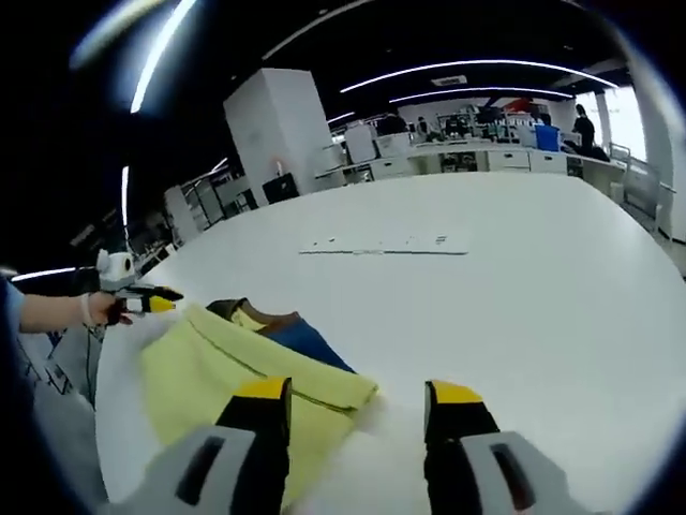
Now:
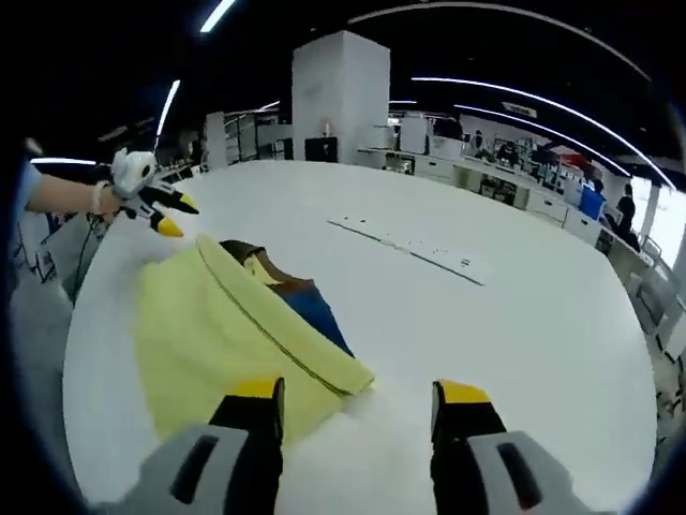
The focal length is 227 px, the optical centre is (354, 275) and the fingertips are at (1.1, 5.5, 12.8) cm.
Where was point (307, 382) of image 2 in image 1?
[311, 409]
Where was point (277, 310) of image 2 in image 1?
[267, 350]
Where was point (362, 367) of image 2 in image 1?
[360, 379]
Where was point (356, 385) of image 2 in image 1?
[358, 399]
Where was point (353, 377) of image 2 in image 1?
[352, 391]
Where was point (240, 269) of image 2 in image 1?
[228, 325]
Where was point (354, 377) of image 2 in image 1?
[353, 391]
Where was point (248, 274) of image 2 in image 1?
[236, 326]
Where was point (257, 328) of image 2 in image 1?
[253, 373]
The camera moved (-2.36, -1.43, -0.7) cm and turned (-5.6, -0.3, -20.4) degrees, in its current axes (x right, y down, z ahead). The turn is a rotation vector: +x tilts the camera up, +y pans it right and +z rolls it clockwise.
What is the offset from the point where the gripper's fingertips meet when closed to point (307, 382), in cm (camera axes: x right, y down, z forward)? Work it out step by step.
Match in image 1: (311, 409)
Lens distortion: too large to triangulate
Depth by eye ~ 15.4 cm
Right of the camera ~ -3.6 cm
Down from the camera ~ 8.0 cm
Offset = (right, down, depth) - fingertips = (-3.6, 8.0, 15.4) - (1.1, 5.5, 12.8) = (-4.7, 2.5, 2.6) cm
Would the fingertips close on that exact spot? no
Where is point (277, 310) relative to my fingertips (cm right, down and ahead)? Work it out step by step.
Match in image 1: (267, 350)
Lens distortion: too large to triangulate
Depth by eye ~ 21.5 cm
Right of the camera ~ -7.7 cm
Down from the camera ~ 3.5 cm
Offset = (right, down, depth) - fingertips = (-7.7, 3.5, 21.5) - (1.1, 5.5, 12.8) = (-8.8, -2.0, 8.7) cm
Would the fingertips close on that exact spot? no
